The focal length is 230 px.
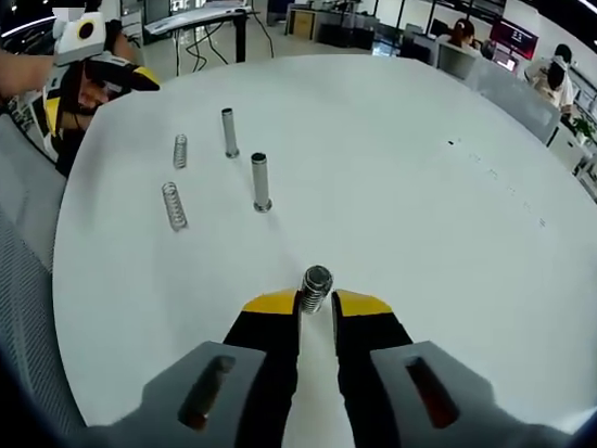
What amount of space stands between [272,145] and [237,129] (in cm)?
6.8

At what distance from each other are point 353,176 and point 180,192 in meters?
0.190

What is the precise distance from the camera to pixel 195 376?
0.049m

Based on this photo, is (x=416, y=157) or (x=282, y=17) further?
(x=282, y=17)

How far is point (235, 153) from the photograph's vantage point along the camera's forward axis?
0.848 ft

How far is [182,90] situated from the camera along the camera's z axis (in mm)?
395

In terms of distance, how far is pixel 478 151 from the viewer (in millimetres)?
347

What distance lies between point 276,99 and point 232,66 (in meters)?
0.270

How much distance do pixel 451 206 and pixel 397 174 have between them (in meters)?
0.080

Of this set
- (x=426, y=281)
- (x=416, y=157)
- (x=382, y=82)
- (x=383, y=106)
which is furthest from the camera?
(x=382, y=82)

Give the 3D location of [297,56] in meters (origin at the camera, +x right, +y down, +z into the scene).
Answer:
(-0.007, -0.506, 0.568)

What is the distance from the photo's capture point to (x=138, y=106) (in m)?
0.348

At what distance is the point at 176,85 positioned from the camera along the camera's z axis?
0.421 metres

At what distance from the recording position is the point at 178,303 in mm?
148

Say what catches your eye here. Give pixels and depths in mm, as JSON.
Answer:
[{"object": "spring", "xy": [315, 285], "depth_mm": 126}]

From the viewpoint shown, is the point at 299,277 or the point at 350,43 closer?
the point at 299,277

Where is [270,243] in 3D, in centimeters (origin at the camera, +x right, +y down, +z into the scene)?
(-2.3, 1.6, 18.9)

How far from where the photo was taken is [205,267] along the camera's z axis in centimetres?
17.0
